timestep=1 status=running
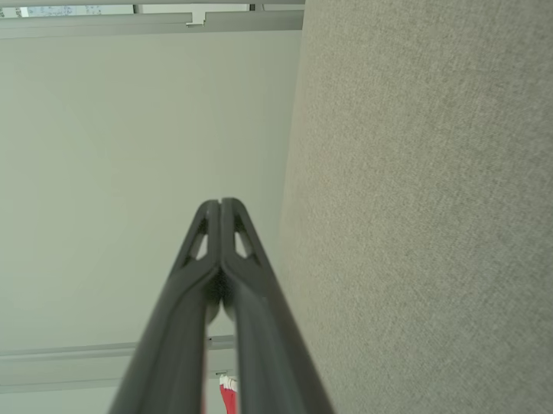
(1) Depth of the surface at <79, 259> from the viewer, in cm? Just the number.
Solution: 97.4
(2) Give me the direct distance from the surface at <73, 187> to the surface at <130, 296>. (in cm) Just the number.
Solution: 40.1
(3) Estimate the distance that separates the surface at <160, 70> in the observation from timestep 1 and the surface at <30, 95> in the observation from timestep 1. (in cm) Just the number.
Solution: 28.2
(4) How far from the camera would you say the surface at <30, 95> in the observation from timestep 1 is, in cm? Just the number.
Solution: 70.3
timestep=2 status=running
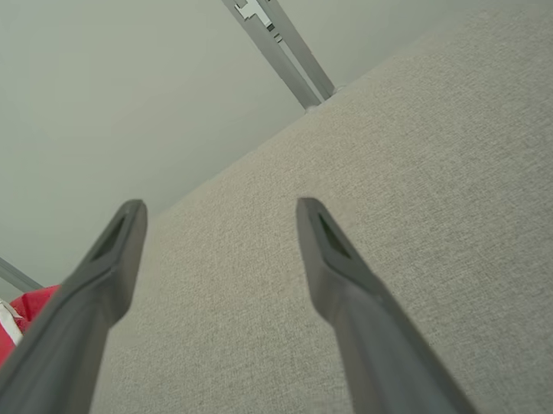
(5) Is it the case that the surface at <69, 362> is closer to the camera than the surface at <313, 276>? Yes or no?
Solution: Yes.
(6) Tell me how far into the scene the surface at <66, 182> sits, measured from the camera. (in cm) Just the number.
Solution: 88.9
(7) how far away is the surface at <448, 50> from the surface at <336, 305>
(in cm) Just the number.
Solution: 39.1
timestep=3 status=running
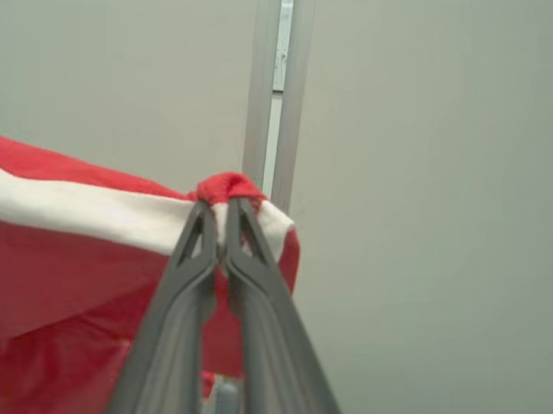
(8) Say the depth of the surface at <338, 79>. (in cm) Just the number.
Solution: 57.8
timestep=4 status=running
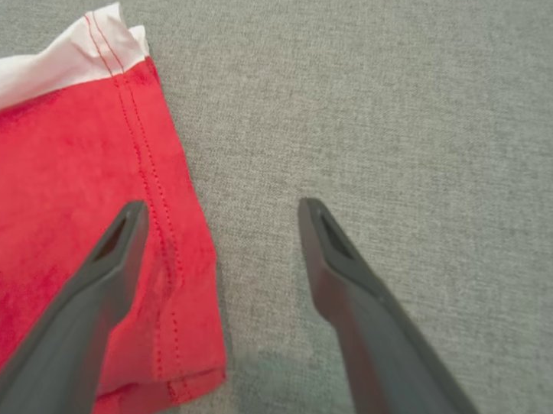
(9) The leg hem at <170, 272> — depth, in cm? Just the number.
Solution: 12.6
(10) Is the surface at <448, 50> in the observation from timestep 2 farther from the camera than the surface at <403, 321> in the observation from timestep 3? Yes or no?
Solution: No.
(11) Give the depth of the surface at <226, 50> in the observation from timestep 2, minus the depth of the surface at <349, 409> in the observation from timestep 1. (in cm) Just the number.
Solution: 38.3
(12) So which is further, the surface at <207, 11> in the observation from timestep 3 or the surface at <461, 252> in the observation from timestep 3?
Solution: surface at <461, 252> in the observation from timestep 3
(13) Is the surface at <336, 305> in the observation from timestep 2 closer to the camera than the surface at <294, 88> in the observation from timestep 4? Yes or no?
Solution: Yes.
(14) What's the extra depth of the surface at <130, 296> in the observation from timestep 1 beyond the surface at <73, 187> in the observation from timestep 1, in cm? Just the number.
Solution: 24.3
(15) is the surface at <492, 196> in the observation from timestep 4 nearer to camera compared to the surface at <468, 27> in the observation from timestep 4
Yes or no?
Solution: Yes.
